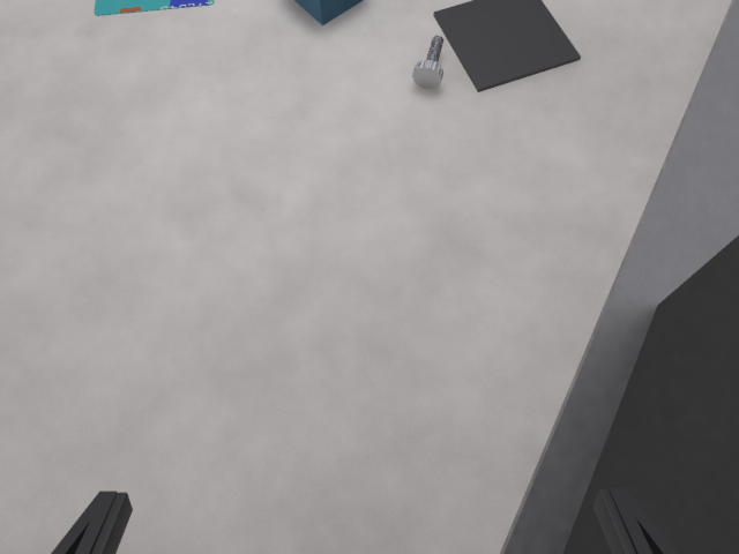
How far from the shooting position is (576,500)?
1.02 m

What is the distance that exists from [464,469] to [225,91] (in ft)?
0.91

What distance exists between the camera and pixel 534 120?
0.37 metres

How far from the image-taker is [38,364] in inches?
12.33

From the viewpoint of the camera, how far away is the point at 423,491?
28.2cm

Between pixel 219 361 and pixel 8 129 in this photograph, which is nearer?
pixel 219 361

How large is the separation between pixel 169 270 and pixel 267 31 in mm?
188

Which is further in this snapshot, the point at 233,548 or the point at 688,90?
the point at 688,90

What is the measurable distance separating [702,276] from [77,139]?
958mm

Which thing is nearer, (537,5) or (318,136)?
(318,136)

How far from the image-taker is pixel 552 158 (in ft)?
1.18

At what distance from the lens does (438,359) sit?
308 mm

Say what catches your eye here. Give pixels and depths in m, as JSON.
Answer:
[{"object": "tile", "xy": [505, 39], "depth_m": 0.395}, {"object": "bolt", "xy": [430, 68], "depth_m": 0.366}]

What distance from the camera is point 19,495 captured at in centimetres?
28.6

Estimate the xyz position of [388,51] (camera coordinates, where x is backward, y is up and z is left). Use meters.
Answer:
(-0.397, 0.153, -0.013)

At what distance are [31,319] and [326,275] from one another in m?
0.16

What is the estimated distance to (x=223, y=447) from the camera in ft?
0.96

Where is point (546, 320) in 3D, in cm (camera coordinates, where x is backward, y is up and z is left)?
(-31.6, -2.3, -9.6)
